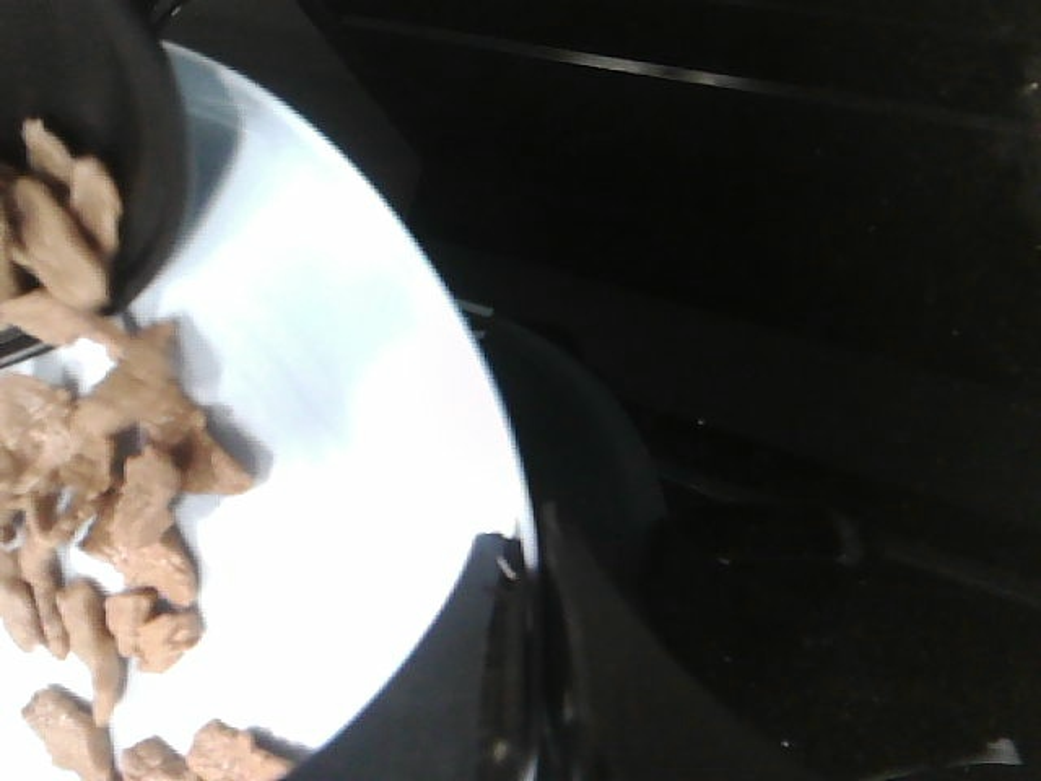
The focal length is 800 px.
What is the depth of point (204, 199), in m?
0.155
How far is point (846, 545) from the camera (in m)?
0.168
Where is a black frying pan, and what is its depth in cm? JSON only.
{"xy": [85, 65], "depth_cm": 12.5}
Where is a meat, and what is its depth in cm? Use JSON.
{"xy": [82, 602], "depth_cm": 16.7}
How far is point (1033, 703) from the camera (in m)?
0.153
